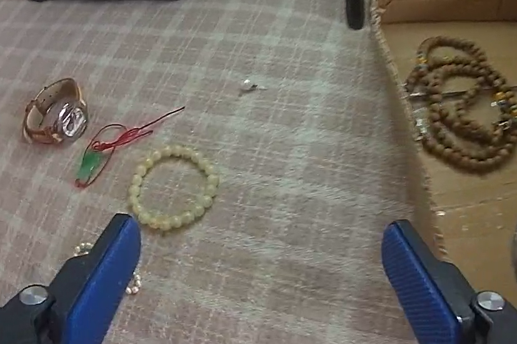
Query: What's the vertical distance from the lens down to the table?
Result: 21.6 centimeters.
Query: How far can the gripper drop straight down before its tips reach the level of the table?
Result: 9.0 centimeters.
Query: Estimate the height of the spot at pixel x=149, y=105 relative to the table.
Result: 0.0 centimeters.
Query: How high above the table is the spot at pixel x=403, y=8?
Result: 1.8 centimeters.
